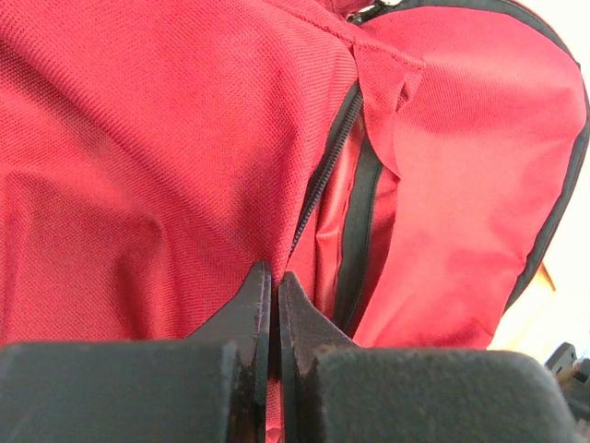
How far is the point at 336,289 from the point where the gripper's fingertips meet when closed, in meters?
0.090

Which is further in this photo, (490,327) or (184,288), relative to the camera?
(490,327)

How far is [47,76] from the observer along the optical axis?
0.421 ft

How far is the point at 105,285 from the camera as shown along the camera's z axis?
15.6 cm

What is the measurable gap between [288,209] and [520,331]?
47.0 centimetres

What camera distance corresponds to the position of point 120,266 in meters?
0.156

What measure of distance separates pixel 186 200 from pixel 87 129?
0.152 ft

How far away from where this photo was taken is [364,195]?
0.226 meters

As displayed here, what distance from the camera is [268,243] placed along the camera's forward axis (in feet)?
0.455

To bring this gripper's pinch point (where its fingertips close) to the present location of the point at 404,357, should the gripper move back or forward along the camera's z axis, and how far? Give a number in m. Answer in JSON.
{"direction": "back", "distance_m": 0.115}

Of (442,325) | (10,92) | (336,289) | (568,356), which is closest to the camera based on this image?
(10,92)

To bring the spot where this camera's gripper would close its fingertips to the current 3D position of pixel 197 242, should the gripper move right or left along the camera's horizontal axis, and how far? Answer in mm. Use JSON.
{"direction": "left", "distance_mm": 31}

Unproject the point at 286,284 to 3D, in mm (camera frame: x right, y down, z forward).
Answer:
(-3, 19, 118)

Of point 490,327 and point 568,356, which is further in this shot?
point 568,356

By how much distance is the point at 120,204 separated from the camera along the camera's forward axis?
153 mm

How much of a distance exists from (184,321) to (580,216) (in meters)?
0.530

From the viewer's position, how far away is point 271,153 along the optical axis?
14.3 centimetres

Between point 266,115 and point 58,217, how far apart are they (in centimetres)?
8.7

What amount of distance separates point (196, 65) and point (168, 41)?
0.039ft

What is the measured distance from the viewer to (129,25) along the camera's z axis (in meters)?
0.132

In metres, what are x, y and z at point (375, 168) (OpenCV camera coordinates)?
(0.045, -0.029, 0.224)

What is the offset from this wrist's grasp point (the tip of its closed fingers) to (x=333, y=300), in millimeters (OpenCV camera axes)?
(29, 26, 83)

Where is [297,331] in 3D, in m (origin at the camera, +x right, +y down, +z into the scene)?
(0.000, 0.023, 0.085)

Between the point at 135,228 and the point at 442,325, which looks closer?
the point at 135,228

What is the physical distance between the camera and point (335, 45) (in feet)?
0.538

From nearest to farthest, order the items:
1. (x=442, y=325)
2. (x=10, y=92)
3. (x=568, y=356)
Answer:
(x=10, y=92) < (x=442, y=325) < (x=568, y=356)

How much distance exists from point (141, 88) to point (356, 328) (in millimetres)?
181
